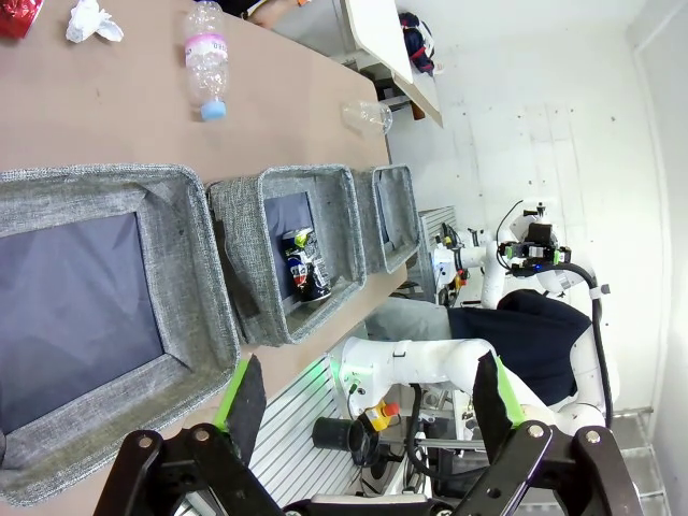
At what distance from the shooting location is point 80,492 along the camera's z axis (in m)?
0.27

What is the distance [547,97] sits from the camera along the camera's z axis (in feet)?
9.60

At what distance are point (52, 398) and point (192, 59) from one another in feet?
1.36

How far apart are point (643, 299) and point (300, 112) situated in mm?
3651

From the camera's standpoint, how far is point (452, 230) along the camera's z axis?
8.304 feet

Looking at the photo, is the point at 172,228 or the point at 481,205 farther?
the point at 481,205

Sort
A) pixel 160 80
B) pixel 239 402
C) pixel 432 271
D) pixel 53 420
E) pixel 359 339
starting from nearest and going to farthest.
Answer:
pixel 239 402 → pixel 53 420 → pixel 160 80 → pixel 359 339 → pixel 432 271

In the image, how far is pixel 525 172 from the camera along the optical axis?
10.456ft

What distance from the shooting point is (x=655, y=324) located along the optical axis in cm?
286.9

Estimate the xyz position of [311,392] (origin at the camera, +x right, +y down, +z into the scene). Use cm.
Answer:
(-8.7, 30.6, 89.9)

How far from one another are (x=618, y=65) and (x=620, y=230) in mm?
1509

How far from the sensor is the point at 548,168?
3.08 meters

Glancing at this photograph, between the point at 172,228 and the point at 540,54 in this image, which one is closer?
the point at 172,228

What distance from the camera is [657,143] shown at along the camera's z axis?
2542 mm

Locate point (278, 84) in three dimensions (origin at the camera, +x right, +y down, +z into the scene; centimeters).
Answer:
(-12.1, -32.0, 63.5)

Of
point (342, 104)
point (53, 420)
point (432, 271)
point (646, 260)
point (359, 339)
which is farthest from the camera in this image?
point (646, 260)

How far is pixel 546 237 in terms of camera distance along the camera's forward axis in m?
0.77

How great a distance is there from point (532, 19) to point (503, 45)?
1.284ft

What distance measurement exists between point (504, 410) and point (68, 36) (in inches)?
18.03

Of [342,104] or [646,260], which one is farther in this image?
[646,260]

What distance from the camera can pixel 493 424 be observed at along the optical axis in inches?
4.43

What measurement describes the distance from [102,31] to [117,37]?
2.0 centimetres

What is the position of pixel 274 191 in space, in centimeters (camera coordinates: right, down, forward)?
(-11.2, -11.3, 58.9)
